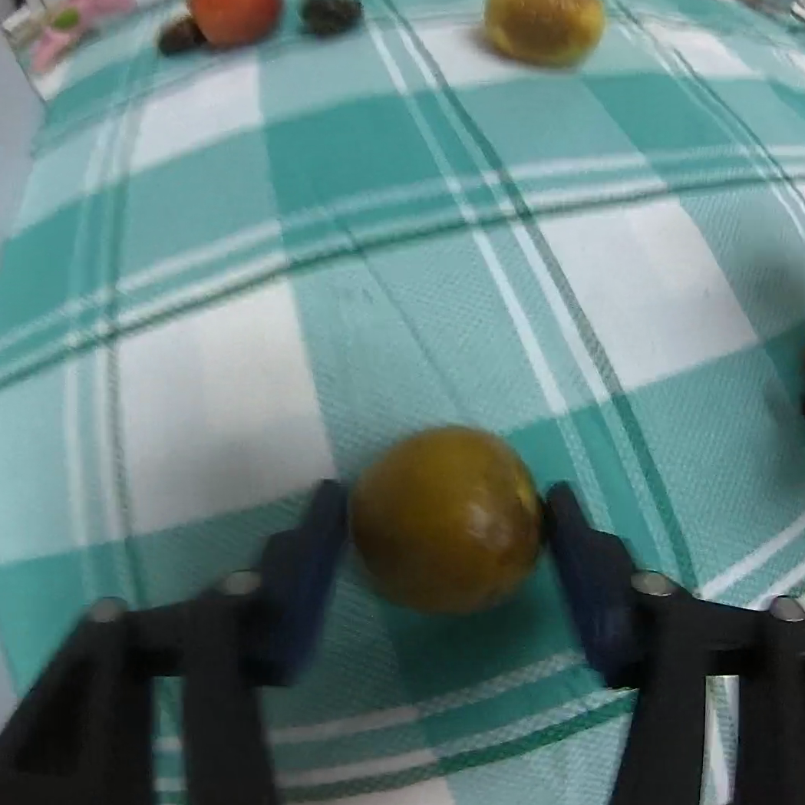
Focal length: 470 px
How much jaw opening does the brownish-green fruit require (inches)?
1.7

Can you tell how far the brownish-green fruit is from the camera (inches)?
3.8

